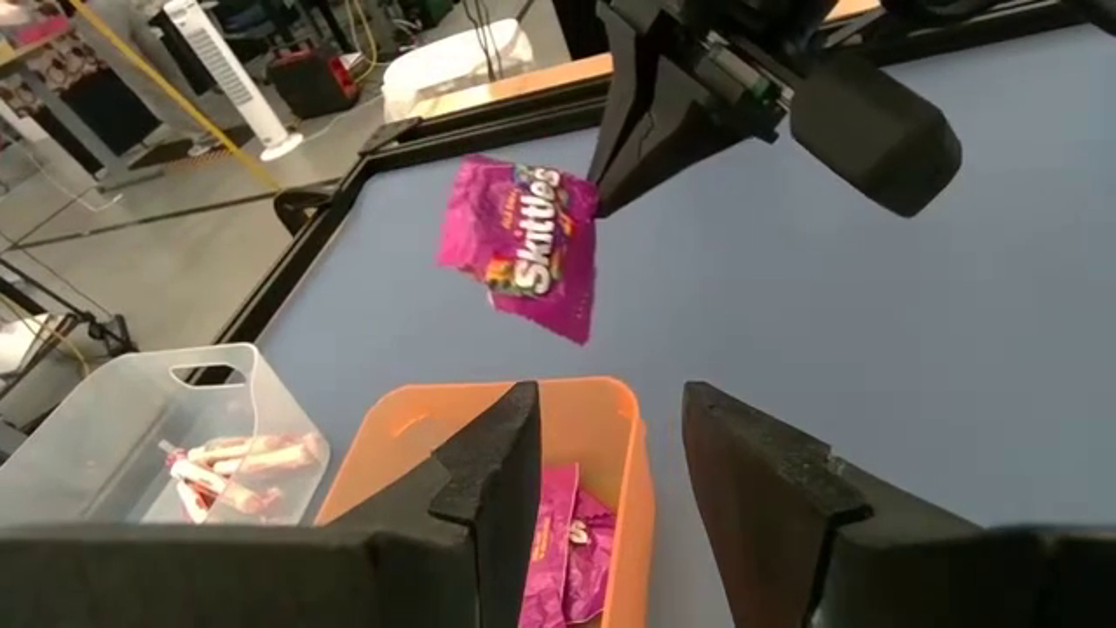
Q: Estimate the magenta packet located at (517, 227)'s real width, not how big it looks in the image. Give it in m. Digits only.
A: 0.061
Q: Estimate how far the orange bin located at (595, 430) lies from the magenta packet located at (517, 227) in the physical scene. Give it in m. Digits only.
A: 0.093
